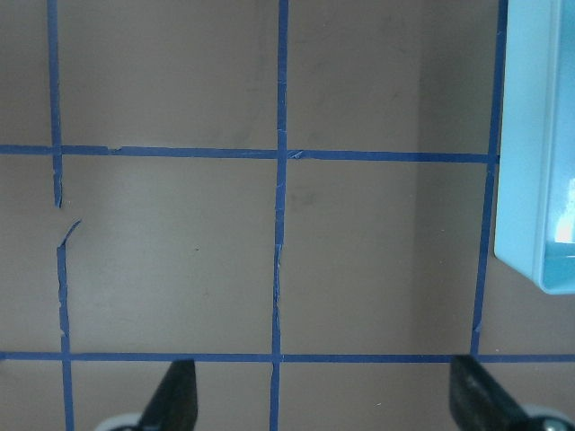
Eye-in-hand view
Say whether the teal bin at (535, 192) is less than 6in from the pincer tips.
no
